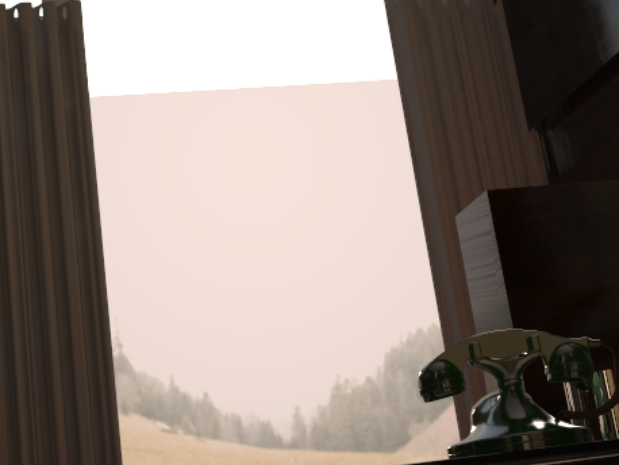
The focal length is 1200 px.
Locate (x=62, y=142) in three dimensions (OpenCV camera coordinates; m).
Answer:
(-1.22, -0.44, 5.85)

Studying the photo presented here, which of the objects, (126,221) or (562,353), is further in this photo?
(126,221)

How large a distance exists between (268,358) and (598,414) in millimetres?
5334

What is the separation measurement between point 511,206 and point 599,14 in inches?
83.5

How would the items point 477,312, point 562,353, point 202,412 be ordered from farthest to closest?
point 202,412
point 477,312
point 562,353

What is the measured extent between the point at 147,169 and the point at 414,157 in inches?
58.8

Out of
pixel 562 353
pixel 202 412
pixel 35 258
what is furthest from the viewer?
pixel 202 412

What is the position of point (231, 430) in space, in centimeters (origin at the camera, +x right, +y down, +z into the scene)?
(-41, 104, 640)

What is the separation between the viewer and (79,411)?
5.53 m

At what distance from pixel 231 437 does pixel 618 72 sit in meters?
2.71

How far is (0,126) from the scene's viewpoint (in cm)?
581

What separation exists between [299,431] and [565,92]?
2.25 m

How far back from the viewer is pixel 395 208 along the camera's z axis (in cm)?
692

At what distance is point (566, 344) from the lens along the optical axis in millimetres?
1307

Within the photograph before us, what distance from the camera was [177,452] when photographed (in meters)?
6.31

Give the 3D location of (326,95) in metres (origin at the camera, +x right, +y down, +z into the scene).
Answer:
(0.10, -0.81, 7.02)

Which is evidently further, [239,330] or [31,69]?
[239,330]

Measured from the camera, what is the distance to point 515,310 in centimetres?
368

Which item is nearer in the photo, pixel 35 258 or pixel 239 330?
pixel 35 258

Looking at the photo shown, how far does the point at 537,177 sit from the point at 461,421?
134 cm

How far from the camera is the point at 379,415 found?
6584mm

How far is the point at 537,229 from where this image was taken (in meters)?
3.76

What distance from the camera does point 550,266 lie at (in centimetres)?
374
